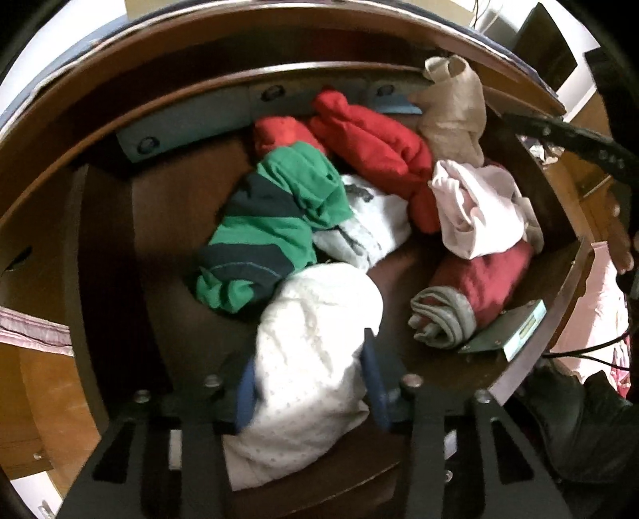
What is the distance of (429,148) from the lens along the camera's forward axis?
173 millimetres

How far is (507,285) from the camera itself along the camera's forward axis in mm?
139

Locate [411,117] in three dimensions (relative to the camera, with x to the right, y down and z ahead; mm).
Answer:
(122, -190, 245)

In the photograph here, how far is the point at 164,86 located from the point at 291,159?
9.7 cm

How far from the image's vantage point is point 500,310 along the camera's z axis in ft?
0.427

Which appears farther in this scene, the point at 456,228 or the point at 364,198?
the point at 364,198

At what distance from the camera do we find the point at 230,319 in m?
0.151

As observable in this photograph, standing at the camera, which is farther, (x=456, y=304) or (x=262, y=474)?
(x=456, y=304)

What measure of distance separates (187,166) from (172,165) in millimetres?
17

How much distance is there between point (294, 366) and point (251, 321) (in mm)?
68

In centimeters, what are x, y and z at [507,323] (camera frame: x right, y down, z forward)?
(11.3, 3.1, 10.9)

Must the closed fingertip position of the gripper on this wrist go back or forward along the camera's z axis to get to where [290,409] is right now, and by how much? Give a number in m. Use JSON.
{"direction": "back", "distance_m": 0.046}

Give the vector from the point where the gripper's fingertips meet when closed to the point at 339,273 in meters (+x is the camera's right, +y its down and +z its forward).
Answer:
(0.014, -0.034, -0.001)

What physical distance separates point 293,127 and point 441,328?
19.1 centimetres

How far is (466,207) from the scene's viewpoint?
122 millimetres

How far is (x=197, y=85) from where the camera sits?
9.8cm

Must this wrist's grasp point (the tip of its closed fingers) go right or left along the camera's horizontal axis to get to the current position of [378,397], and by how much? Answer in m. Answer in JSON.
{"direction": "right", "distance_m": 0.021}

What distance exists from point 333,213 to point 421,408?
0.127m

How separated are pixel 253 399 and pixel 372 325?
6.5 centimetres

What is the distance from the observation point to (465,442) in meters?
0.050

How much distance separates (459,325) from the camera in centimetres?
13.2

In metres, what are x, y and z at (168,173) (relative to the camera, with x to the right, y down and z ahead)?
(-0.127, -0.086, 0.178)

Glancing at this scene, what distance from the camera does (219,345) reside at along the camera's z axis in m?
0.145

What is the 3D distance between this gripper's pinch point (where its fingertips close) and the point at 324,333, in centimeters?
3.3

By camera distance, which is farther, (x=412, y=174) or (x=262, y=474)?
(x=412, y=174)
